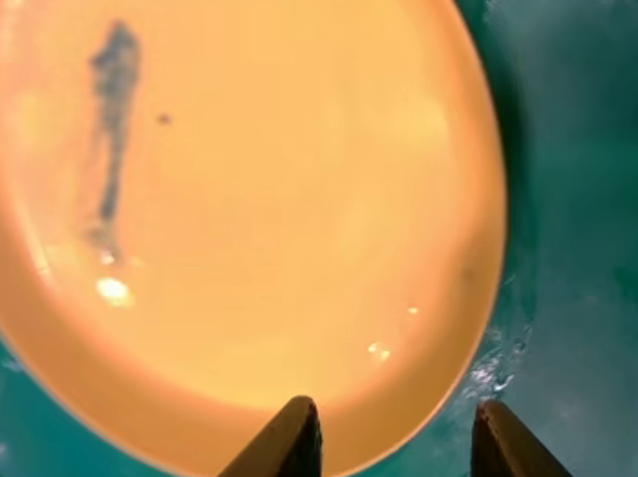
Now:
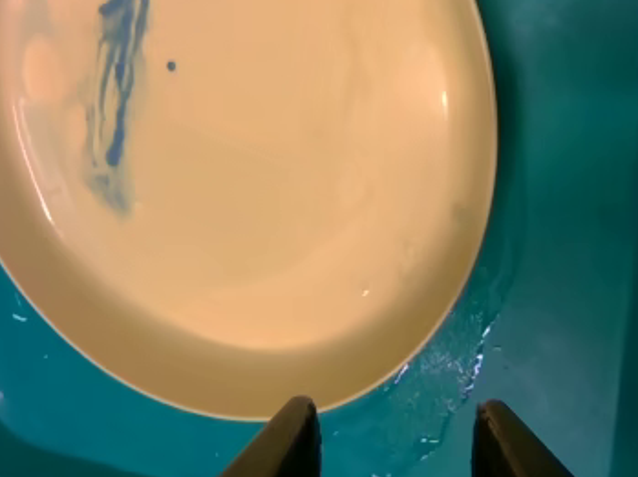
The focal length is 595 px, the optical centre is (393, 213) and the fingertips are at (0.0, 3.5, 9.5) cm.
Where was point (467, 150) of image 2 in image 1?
[474, 207]
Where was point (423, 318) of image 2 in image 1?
[432, 383]
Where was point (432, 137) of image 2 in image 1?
[437, 193]
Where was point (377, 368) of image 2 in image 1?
[388, 437]
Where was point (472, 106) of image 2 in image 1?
[478, 163]
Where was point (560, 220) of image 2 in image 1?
[575, 278]
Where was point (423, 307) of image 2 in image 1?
[432, 368]
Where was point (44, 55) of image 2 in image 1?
[34, 108]
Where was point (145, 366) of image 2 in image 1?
[143, 426]
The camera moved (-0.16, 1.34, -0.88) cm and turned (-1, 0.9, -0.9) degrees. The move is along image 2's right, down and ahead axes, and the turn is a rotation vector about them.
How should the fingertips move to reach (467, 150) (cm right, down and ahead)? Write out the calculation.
Match in image 1: (474, 207)
Lens distortion: small
With the camera's turn undone = (474, 207) rotated by (1, -0.9, 0.9) degrees = (465, 198)
Disparity in y = 198 - 150 = 48 px
Pixels from centre = 198 - 213 = -15 px
Depth = (focal length * move down - pixels from centre * move ahead) / disparity = (595 * 1.34 - (-15) * (-0.88)) / 48 = (797.3 - 13.2) / 48 = 784.1 / 48 = 16.3 cm
Right of the camera = (x - centre x) * depth / focal length = (467 - 393) * 16.3 / 595 = 2.0 cm
Down from the camera = (y - centre y) * depth / focal length = (150 - 213) * 16.3 / 595 = -1.7 cm
From the fingertips = (right, down, depth) - fingertips = (2.0, -1.7, 16.3) - (0.0, 3.5, 9.5) = (2.0, -5.2, 6.8) cm
Between the fingers? no
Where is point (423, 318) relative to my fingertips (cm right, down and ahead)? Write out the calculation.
Match in image 1: (432, 383)
Lens distortion: small
With the camera's turn undone = (432, 383) rotated by (1, -0.9, 0.9) degrees = (420, 372)
Disparity in y = 372 - 318 = 54 px
Pixels from centre = 372 - 213 = 159 px
Depth = (focal length * move down - pixels from centre * move ahead) / disparity = (595 * 1.34 - 159 * (-0.88)) / 54 = (797.3 - (-139.92)) / 54 = 937.22 / 54 = 17.4 cm
Right of the camera = (x - centre x) * depth / focal length = (423 - 393) * 17.4 / 595 = 0.9 cm
Down from the camera = (y - centre y) * depth / focal length = (318 - 213) * 17.4 / 595 = 3.1 cm
From the fingertips = (right, down, depth) - fingertips = (0.9, 3.1, 17.4) - (0.0, 3.5, 9.5) = (0.9, -0.4, 7.9) cm
Between the fingers? no
